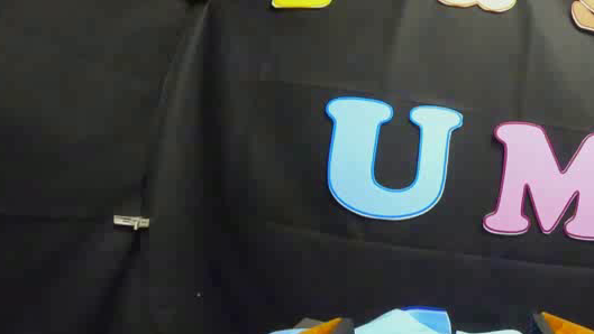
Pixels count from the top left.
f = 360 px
Q1. How far is it from the spot at pixel (491, 202) over to the spot at pixel (266, 324)? Measure in cm.
A1. 72.1 centimetres.

Q2. I'm trying to tell which is farther from the camera, the spot at pixel (201, 158) or the spot at pixel (491, 202).
A2. The spot at pixel (201, 158).

Q3. Identify the one closer to the camera: the spot at pixel (426, 105) or the spot at pixel (144, 203).
A3. The spot at pixel (426, 105).

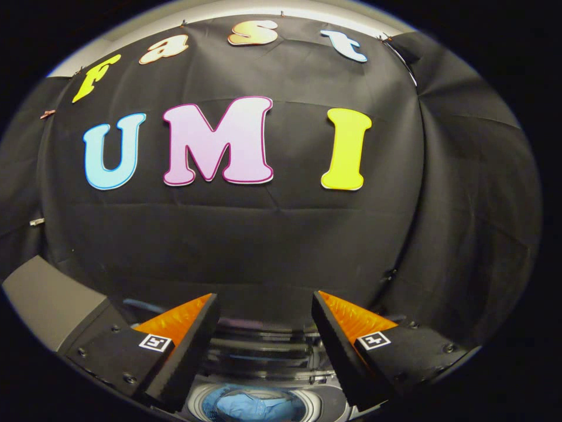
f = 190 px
Q4. How far is it from the spot at pixel (145, 198) over to the spot at pixel (340, 220)? Measure in cm.
A4. 70.4 centimetres.

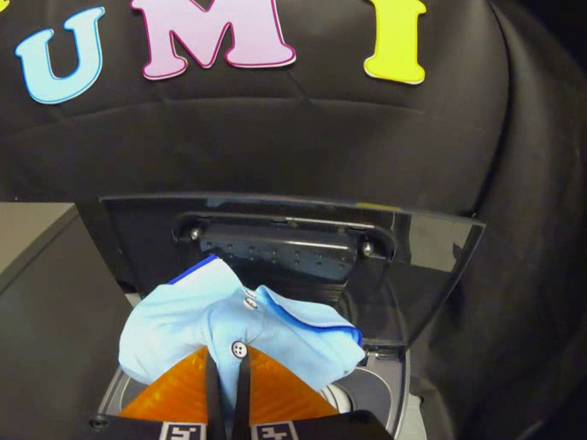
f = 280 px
Q5. How far is it from the spot at pixel (310, 113) over to the spot at pixel (228, 378)? Measure in cm.
A5. 64.4 centimetres.

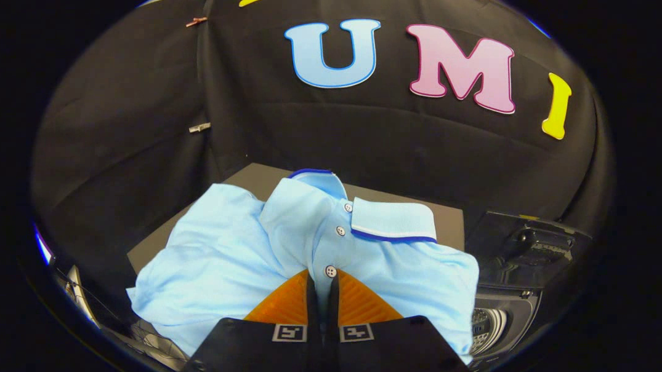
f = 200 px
Q6. How far is it from the spot at pixel (393, 159) over to the spot at pixel (404, 110)? Measure in cm.
A6. 21.5 centimetres.

